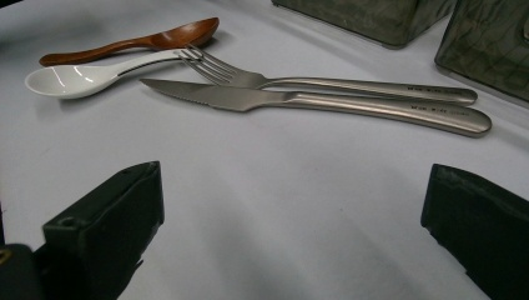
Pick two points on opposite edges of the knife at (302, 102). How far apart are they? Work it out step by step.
Actual span ~ 21.8 cm
Endpoints: (149, 86), (490, 123)
Apparent span = sqrt((490 - 149)**2 + (123 - 86)**2) = 343 px
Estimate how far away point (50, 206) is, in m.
0.156
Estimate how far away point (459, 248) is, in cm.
7.1
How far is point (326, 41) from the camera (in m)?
0.218
